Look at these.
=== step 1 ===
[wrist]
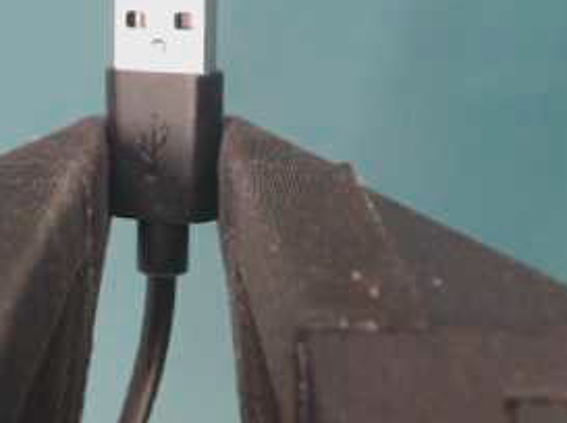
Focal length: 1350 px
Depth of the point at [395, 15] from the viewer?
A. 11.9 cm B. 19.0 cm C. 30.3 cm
C
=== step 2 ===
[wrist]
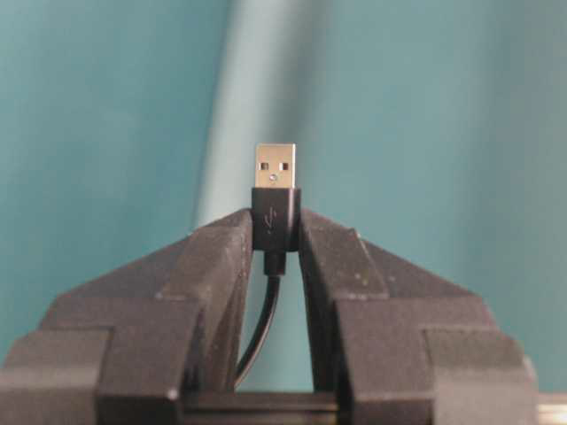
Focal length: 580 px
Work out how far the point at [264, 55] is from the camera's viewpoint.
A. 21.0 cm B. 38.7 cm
B
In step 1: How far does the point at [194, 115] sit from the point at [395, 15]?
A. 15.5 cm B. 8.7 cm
A
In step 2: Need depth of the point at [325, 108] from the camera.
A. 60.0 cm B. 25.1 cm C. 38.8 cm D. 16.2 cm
C
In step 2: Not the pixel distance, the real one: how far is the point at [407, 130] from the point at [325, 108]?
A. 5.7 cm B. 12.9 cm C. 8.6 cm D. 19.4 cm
A
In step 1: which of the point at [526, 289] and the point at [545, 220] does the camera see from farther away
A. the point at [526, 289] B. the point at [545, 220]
B
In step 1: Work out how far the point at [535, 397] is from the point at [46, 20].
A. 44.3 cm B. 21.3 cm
B
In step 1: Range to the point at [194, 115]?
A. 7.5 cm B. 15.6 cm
B
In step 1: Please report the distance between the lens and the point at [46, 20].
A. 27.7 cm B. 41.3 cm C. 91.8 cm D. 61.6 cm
A
